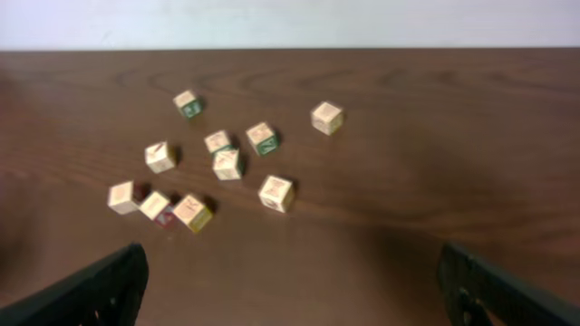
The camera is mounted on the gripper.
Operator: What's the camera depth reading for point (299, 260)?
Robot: roughly 0.329 m
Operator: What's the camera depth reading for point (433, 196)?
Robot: roughly 0.349 m
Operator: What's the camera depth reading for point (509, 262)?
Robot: roughly 0.295 m
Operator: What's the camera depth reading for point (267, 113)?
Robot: roughly 0.471 m
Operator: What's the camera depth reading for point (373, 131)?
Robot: roughly 0.418 m
